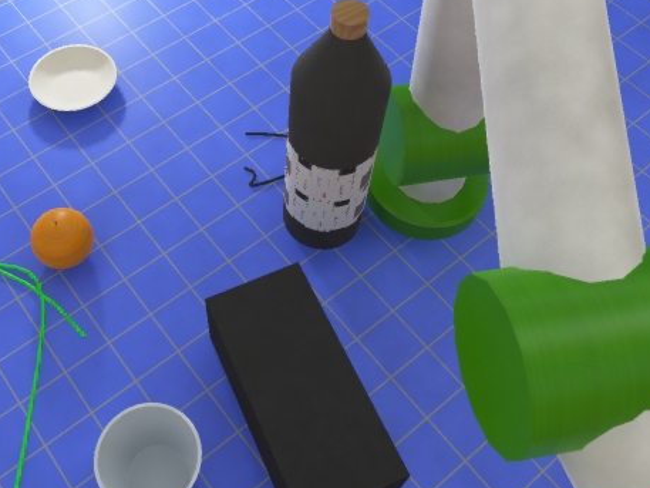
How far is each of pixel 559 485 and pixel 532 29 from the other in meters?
0.46

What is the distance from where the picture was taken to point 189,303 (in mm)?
788

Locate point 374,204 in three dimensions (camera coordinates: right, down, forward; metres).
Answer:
(0.054, -0.045, 0.840)

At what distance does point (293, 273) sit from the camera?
70.9 cm

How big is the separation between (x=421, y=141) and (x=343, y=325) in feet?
0.68

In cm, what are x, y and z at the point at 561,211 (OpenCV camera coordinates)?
(13.0, -1.9, 42.9)

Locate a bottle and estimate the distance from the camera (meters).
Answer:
[333,130], 0.643 meters

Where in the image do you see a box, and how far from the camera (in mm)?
(303,403), 652 mm

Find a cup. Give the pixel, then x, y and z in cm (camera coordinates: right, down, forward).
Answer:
(148, 458), at (-16.4, 19.9, 70.7)

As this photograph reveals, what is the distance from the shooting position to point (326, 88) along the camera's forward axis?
2.022 ft

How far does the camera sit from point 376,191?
2.730 feet

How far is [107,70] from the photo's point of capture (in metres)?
0.92

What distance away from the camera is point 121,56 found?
94.4 centimetres

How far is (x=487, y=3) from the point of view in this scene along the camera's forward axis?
0.48 metres

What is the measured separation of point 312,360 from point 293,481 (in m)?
0.10

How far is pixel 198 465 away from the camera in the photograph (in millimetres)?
636
